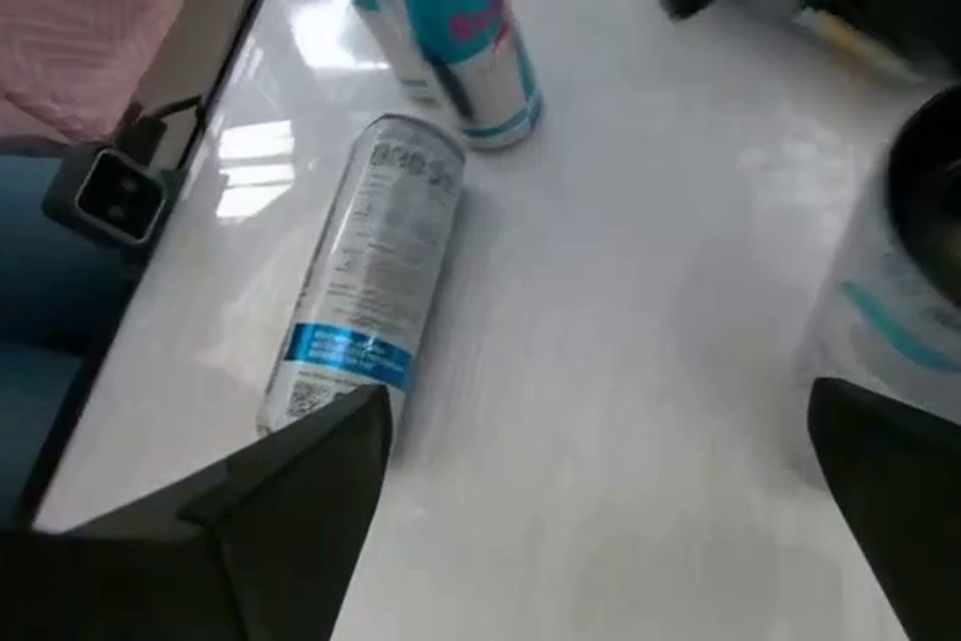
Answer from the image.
Compared with the fingertips, the can at [351, 346] sits off to the side by 8.8 cm left.
The remaining forward travel before the fingers are even with the can at [351, 346] is 11.8 cm.
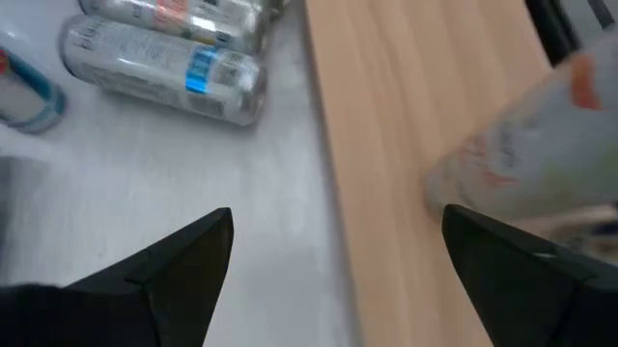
Compared with the fingertips, the light wooden board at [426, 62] sits off to the side by 8.7 cm right.
The remaining forward travel before the fingers are even with the can at [533, 169] is 2.3 cm.
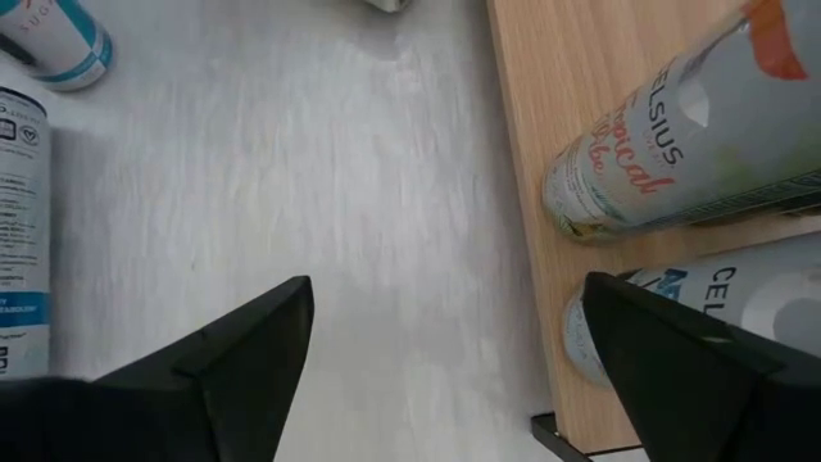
Compared with the fingertips, the blue-tab can at [55, 40] sits off to the side by 20.2 cm left.
The remaining forward travel before the fingers are even with the blue-tab can at [55, 40] is 15.0 cm.
